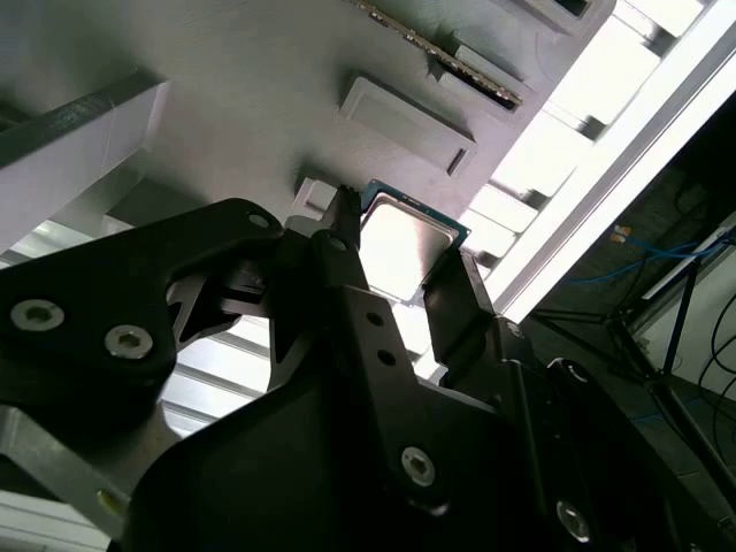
Question: Give me the range from the camera to point column 44, row 128. Report lengths in m. Just the number.
Answer: 0.128

Question: What distance is point column 400, row 41 from the camera at? Report lengths in m. Just the number.
Answer: 0.179

Question: Between point column 83, row 503 and point column 35, row 526, which is nearer the lens?
Answer: point column 83, row 503

Question: Of point column 661, row 120 and point column 44, row 305, is the latter farther from the camera? Write 1 for yes and 0 for no.
Answer: 0

Question: what is distance between point column 661, row 120 and point column 44, row 305
Report lengths in m. Just the number.
Answer: 0.238

Question: How far back from the lens is point column 383, row 406? Report lengths in m. Just the number.
Answer: 0.071

